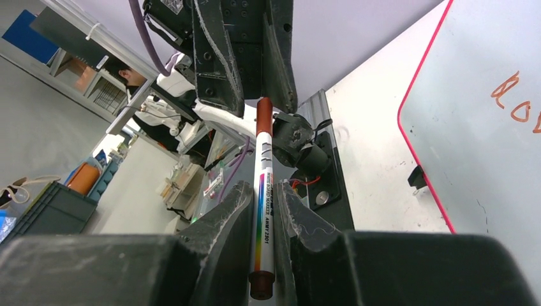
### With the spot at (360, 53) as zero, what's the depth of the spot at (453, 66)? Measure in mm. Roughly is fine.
-403 mm.

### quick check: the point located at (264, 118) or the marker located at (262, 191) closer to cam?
The marker.

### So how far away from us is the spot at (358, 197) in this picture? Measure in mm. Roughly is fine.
477 mm.

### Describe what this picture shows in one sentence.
A gripper's dark fingers hold a white marker with a brown cap, while another black gripper reaches its other end, in a cluttered room with a red-edged whiteboard at the right.

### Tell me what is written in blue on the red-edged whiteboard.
The writing is orange-brown, not blue.

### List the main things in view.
Marker, gripper fingers, another robot gripper, red-edged board with writing, person, cables, bins

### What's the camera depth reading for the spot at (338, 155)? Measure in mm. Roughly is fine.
582 mm.

